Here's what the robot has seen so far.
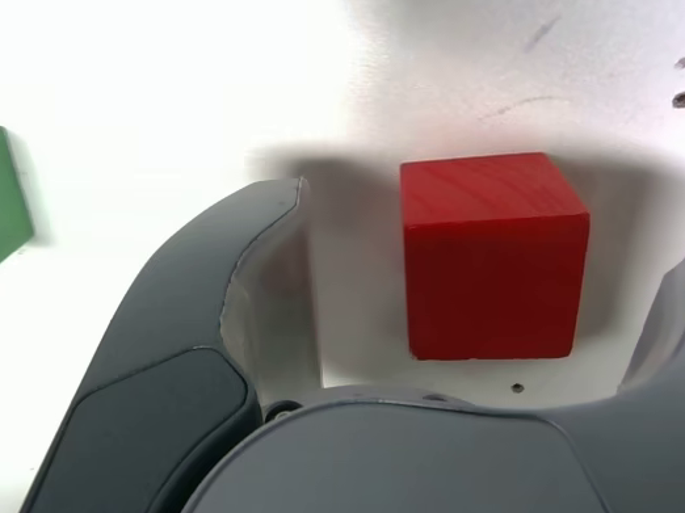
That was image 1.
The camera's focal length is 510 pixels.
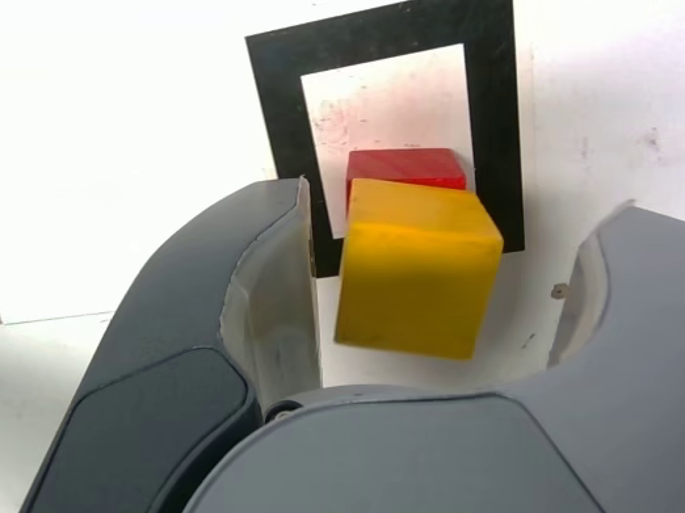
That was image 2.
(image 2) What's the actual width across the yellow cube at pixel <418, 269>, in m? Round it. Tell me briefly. To fit around the yellow cube at pixel <418, 269>, the fingers should spread 0.04m.
